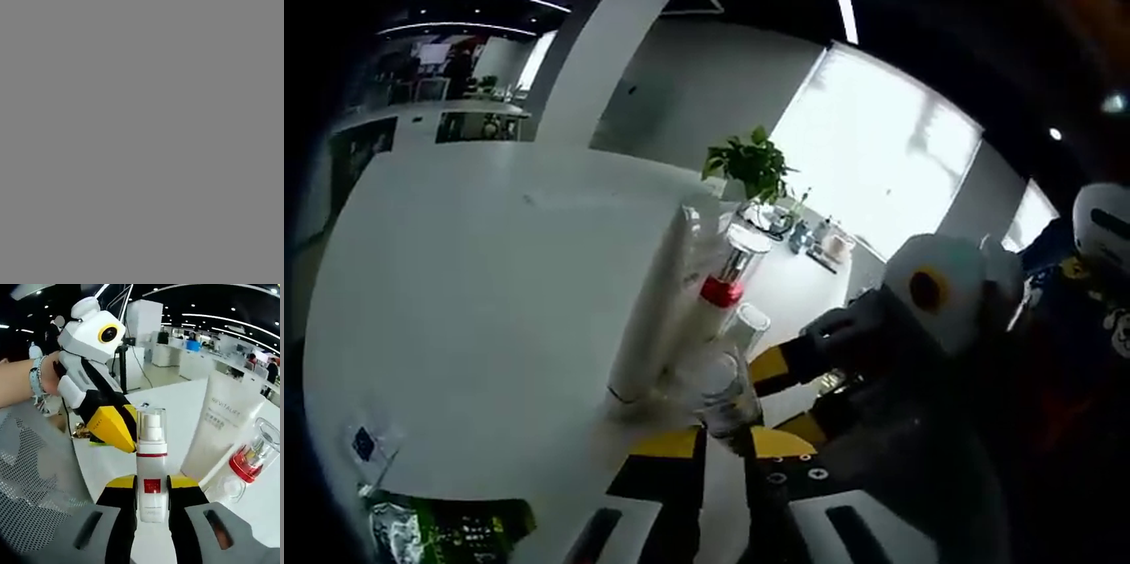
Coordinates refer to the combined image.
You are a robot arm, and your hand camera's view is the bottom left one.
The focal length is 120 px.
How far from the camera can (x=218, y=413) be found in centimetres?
10.1

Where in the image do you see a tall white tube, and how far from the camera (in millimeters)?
(222, 420), 100 millimeters

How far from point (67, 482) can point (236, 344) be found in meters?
5.755

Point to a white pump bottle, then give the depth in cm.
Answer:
(151, 476), 10.4 cm

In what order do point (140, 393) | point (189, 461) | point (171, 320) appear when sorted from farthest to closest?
point (171, 320)
point (140, 393)
point (189, 461)

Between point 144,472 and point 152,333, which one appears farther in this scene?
point 152,333

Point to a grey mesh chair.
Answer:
(23,476)

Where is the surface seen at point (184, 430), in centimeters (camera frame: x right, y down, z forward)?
(11.4, 1.8, 30.3)

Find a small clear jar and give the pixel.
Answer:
(227, 489)

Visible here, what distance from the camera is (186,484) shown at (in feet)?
0.271

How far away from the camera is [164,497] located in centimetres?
10.1

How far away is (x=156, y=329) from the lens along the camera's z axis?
10.450 ft

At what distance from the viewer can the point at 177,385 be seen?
530mm

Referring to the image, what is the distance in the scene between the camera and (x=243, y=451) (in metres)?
0.084

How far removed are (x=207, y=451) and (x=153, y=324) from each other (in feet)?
14.523

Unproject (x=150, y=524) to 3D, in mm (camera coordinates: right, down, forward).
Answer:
(11, 154, 143)

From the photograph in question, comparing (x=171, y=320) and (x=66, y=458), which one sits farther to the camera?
(x=171, y=320)

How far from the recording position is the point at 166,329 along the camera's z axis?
4123 millimetres

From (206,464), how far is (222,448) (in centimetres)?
3.5

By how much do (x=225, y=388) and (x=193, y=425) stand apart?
0.243 meters

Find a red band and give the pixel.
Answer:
(245, 468)

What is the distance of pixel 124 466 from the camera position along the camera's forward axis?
0.742 feet
